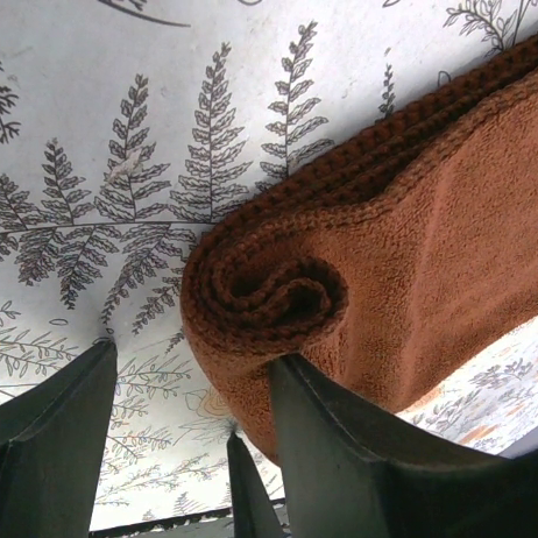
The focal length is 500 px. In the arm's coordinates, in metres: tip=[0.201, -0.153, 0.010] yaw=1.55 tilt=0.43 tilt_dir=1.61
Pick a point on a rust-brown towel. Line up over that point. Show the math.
Rust-brown towel: at (514, 185)
Spot straight below the gripper: (190, 350)
Error right in the image ≈ 0.109 m
Error up in the image ≈ 0.029 m
Image right, in the arm's axes = (cos(yaw), sin(yaw)) = (cos(1.55), sin(1.55)) = (0.021, 1.000)
Image up, in the arm's axes = (-sin(yaw), cos(yaw)) = (-1.000, 0.021)
Move = error right × image right + error up × image up = 0.109 × (0.021, 1.000) + 0.029 × (-1.000, 0.021) = (-0.027, 0.110) m
Target = tip + move = (0.201, -0.153) + (-0.027, 0.110) = (0.174, -0.043) m
Distance to move = √((-0.027)² + 0.110²) = 0.113 m
Already lined up (within 0.02 m)? 0.113 ≥ 0.02, so no
